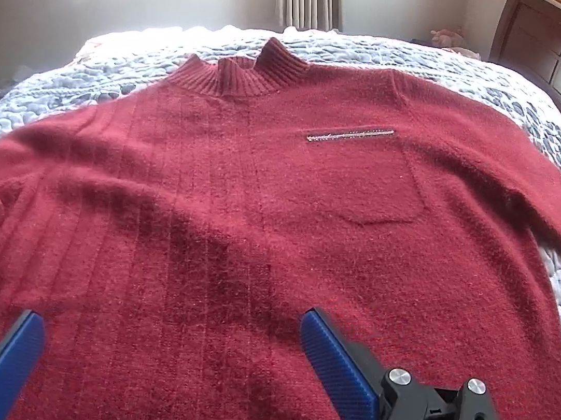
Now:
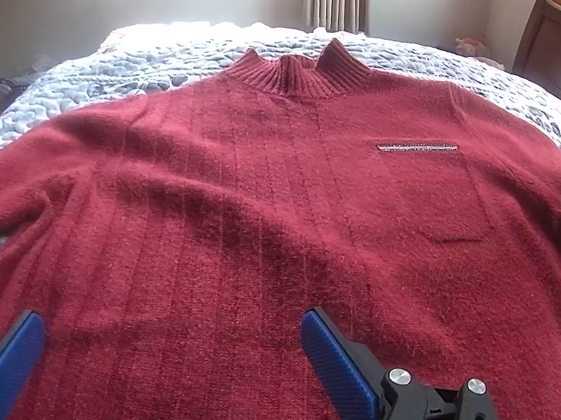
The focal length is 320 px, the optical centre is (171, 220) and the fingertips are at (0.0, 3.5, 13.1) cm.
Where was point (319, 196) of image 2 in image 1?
[236, 187]
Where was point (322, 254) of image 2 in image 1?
[223, 237]
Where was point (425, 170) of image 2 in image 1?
[354, 156]
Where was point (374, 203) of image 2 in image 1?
[292, 190]
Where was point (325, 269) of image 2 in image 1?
[225, 251]
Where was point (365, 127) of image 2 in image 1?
[296, 119]
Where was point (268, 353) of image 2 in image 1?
[169, 327]
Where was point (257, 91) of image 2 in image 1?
[194, 94]
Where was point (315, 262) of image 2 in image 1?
[216, 246]
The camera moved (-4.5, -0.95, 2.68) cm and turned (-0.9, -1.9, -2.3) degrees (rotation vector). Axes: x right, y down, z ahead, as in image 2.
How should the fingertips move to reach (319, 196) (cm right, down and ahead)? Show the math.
Same point in image 1: (236, 187)
Lens distortion: too large to triangulate
Estimated depth ~ 20.1 cm
Right of the camera ~ 10.1 cm
Down from the camera ~ -1.6 cm
Offset = (right, down, depth) - fingertips = (10.1, -1.6, 20.1) - (0.0, 3.5, 13.1) = (10.1, -5.1, 7.0) cm
If I closed now, would that point be between the fingertips? no
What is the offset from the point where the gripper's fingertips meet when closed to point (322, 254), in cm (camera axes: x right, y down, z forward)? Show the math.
Same point in image 1: (223, 237)
Lens distortion: too large to triangulate
Estimated depth ~ 16.1 cm
Right of the camera ~ 8.3 cm
Down from the camera ~ 1.9 cm
Offset = (right, down, depth) - fingertips = (8.3, 1.9, 16.1) - (0.0, 3.5, 13.1) = (8.3, -1.6, 3.0) cm
If I closed now, would that point be between the fingertips? no
